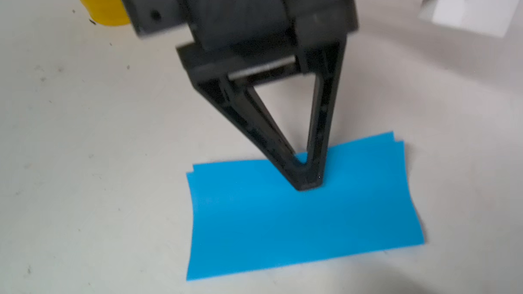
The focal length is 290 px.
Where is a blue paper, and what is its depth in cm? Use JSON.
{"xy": [263, 225], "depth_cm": 16.0}
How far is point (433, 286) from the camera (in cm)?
13.5
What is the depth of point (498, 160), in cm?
16.7
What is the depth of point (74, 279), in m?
0.15
